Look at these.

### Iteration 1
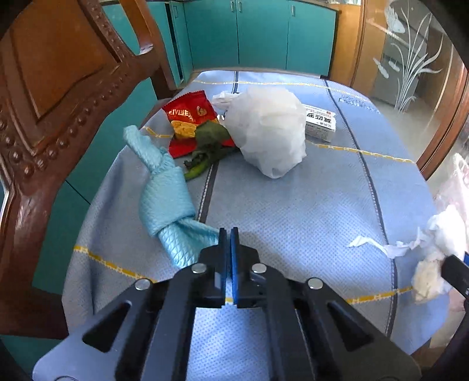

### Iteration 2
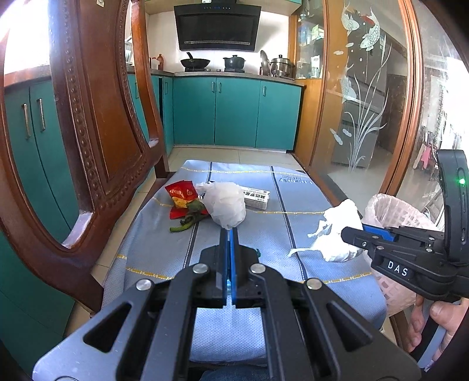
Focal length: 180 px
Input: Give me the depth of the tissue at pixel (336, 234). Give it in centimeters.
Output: The depth of the tissue at pixel (336, 234) is 17.6 cm.
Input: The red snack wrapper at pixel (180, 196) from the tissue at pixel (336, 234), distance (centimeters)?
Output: The straight-line distance between the red snack wrapper at pixel (180, 196) and the tissue at pixel (336, 234) is 28.0 cm.
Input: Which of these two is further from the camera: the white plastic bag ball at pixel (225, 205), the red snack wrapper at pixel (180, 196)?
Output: Of the two, the white plastic bag ball at pixel (225, 205) and the red snack wrapper at pixel (180, 196), the farther is the red snack wrapper.
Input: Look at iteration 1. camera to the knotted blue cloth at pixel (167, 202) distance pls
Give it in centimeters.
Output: The knotted blue cloth at pixel (167, 202) has a depth from the camera of 11.8 cm.
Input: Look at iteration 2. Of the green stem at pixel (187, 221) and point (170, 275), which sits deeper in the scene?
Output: Comparing how far the green stem at pixel (187, 221) and point (170, 275) are from the camera, the farther is the green stem at pixel (187, 221).
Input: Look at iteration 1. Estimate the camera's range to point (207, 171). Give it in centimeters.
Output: The distance between the lens and point (207, 171) is 16.9 cm.
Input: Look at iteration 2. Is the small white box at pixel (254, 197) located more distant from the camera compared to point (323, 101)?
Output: No.
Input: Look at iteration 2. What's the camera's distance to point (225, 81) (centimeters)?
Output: The distance from the camera to point (225, 81) is 150.1 cm.
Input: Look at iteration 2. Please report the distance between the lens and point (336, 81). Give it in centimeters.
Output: Measured from the camera, point (336, 81) is 95.1 cm away.
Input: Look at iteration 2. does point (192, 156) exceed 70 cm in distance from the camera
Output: Yes.
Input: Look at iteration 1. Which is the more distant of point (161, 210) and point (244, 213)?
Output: Comparing point (244, 213) and point (161, 210), the more distant object is point (244, 213).
